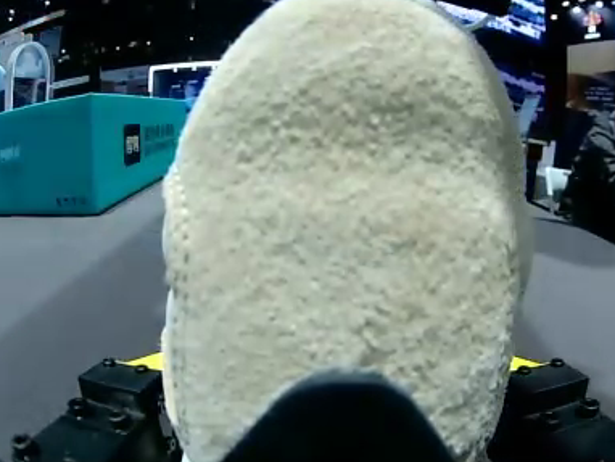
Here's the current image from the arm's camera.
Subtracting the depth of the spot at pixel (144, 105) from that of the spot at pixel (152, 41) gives 403 centimetres.
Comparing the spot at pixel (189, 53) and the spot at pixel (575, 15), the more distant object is the spot at pixel (189, 53).
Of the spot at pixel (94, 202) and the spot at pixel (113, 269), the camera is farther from the spot at pixel (94, 202).
